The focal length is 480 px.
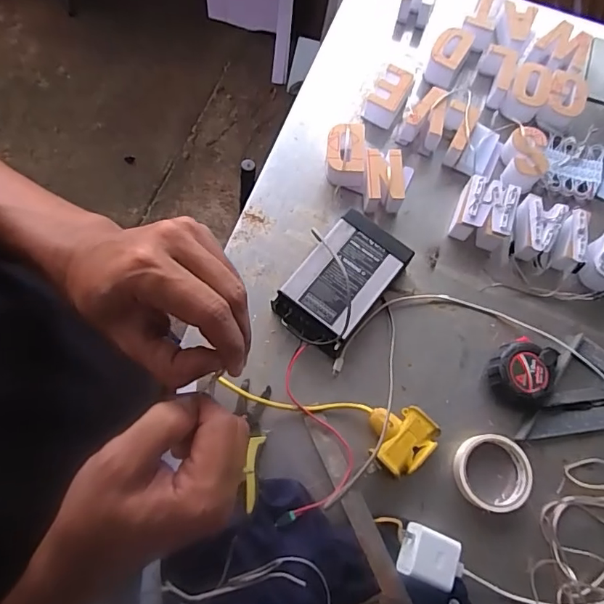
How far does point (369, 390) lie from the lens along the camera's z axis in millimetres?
629

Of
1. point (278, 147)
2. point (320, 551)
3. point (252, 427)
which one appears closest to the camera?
point (320, 551)

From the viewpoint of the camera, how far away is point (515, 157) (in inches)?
28.95

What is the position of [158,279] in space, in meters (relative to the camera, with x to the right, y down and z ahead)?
(-0.071, -0.011, 0.238)

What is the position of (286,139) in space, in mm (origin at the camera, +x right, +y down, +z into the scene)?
(-25, -262, 771)

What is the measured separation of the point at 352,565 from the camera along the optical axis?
21.34 inches

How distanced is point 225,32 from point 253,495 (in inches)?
73.05

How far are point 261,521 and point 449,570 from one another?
0.717 ft

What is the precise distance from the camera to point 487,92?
2.717 feet

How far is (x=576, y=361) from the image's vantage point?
65.4cm

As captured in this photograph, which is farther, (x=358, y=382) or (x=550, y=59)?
(x=550, y=59)

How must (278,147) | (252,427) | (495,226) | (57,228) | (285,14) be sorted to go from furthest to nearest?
(285,14) → (278,147) → (495,226) → (252,427) → (57,228)

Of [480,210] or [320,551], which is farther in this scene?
[480,210]

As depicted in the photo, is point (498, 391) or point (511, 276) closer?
point (498, 391)

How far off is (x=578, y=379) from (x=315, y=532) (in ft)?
1.335

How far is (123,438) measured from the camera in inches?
9.62

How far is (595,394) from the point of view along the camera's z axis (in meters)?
0.652

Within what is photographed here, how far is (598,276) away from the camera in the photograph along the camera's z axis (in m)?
0.672

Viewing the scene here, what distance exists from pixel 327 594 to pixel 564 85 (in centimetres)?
82.0

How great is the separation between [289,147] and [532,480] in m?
0.586

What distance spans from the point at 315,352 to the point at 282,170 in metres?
0.295

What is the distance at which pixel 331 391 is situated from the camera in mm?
630

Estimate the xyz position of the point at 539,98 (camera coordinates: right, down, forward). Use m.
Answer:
(0.374, -0.321, 0.755)
